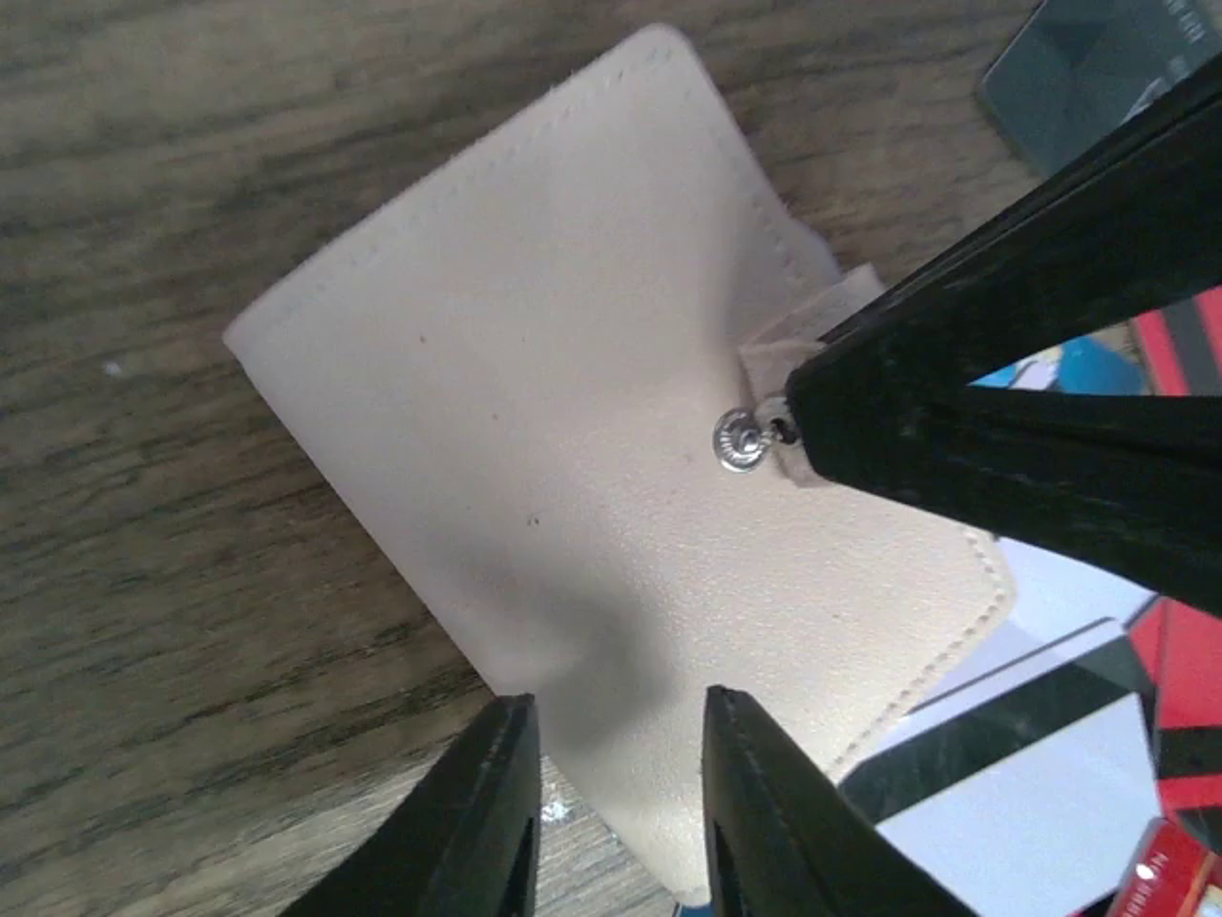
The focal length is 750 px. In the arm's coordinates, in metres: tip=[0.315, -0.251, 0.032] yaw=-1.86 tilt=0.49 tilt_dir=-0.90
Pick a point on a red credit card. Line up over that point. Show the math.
Red credit card: at (1173, 874)
Going straight down, the gripper lands at: (605, 714)
Offset right in the picture ~ 0.129 m
Offset up in the picture ~ -0.055 m
Picture right, in the arm's axes = (cos(yaw), sin(yaw)) = (cos(-1.86), sin(-1.86)) = (-0.285, -0.958)
Picture up, in the arm's axes = (-sin(yaw), cos(yaw)) = (0.958, -0.285)
Move = offset right * picture right + offset up * picture up = 0.129 * (-0.285, -0.958) + (-0.055) * (0.958, -0.285) = (-0.089, -0.108) m
Goal = tip + move = (0.315, -0.251) + (-0.089, -0.108) = (0.226, -0.359) m
Distance to move = sqrt((-0.089)**2 + (-0.108)**2) = 0.140 m
Lined up before moving (within 0.02 m)? 0.140 >= 0.02, so no
